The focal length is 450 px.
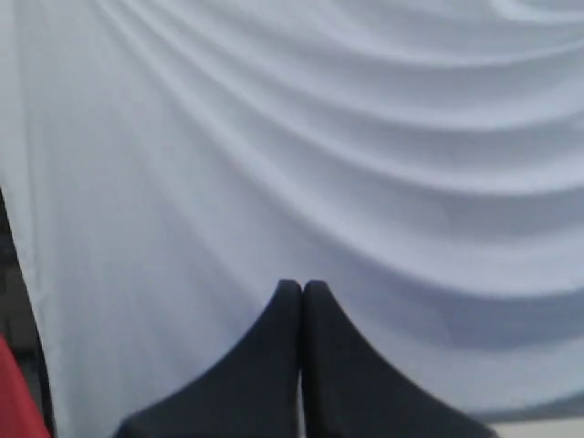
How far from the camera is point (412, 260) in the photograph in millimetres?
1136

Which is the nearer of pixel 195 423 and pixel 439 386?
pixel 195 423

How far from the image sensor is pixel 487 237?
1.141 m

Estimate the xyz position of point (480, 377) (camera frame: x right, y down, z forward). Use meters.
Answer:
(0.501, 0.467, 1.202)

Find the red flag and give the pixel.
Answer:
(14, 391)

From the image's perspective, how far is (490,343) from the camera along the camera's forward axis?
3.934 feet

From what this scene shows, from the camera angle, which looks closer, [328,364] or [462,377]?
[328,364]

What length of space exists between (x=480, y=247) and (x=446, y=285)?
0.128 m

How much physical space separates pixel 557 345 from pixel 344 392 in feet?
4.464

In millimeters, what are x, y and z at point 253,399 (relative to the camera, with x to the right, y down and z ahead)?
(-5, 28, 63)

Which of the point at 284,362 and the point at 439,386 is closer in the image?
the point at 284,362

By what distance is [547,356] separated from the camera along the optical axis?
3.905 feet

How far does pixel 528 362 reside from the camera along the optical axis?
119.4 cm

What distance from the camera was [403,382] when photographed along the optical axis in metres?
0.070

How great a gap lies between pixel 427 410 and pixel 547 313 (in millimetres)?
1305

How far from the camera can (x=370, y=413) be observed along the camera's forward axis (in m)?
0.060

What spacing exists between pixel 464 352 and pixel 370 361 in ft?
4.148

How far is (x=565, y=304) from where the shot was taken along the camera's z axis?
45.66 inches
